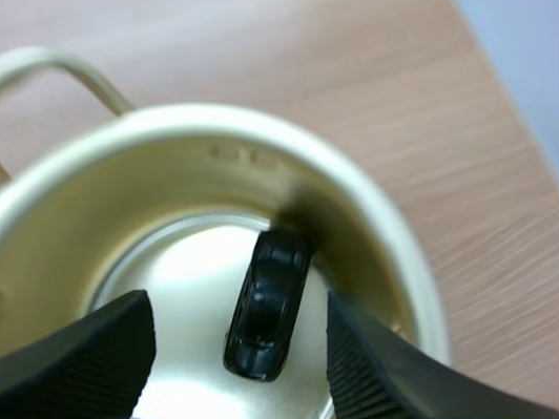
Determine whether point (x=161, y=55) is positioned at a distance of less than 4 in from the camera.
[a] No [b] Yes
a
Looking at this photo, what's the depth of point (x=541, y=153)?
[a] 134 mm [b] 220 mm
b
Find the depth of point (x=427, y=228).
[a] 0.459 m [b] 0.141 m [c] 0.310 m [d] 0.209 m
d
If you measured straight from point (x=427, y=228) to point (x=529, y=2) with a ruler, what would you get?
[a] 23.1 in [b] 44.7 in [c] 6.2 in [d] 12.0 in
c
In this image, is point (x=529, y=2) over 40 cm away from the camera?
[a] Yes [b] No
b
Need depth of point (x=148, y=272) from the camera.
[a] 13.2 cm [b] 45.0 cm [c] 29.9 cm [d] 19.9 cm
d
